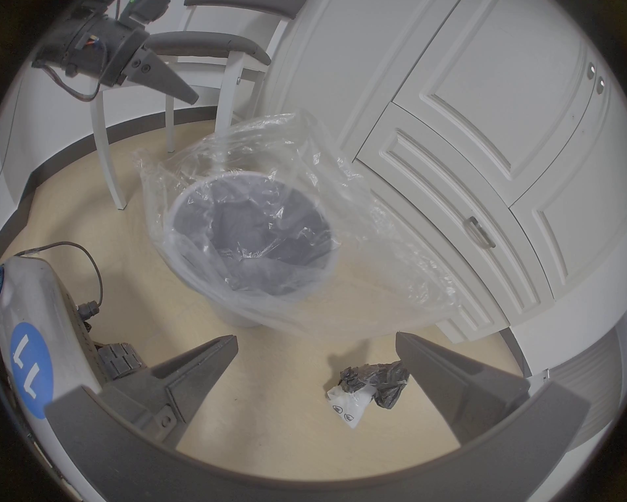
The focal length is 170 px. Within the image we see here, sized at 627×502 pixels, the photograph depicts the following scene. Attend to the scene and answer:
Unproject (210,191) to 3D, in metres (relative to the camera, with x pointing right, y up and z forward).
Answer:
(-0.157, 0.091, 0.227)

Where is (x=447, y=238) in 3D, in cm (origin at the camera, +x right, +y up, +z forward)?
(37.5, 3.6, 40.4)

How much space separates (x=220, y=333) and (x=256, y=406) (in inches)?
6.62

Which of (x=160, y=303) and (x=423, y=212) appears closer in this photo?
(x=160, y=303)

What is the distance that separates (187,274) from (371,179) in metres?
0.492

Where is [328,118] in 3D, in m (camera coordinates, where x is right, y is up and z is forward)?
(0.047, 0.396, 0.434)

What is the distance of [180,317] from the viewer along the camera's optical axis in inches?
11.52

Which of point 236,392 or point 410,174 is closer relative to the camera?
point 236,392

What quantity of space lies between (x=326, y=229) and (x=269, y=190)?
0.125 meters

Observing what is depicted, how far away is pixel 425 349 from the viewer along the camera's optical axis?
0.063m

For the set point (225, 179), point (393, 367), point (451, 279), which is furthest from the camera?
point (451, 279)

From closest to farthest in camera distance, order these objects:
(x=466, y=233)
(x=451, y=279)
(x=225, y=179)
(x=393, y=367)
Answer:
(x=225, y=179), (x=393, y=367), (x=466, y=233), (x=451, y=279)

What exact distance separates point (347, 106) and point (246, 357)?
0.670m

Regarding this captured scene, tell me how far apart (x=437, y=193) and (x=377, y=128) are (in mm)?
229

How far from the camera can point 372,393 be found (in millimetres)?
269

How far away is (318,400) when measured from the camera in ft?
0.992

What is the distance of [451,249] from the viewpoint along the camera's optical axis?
0.410m

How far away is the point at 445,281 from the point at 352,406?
0.440 meters

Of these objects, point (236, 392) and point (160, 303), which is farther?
point (160, 303)

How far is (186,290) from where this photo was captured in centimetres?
32.8

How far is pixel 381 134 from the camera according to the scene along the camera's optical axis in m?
0.377

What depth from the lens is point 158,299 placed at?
0.288 m

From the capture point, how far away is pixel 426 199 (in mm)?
391
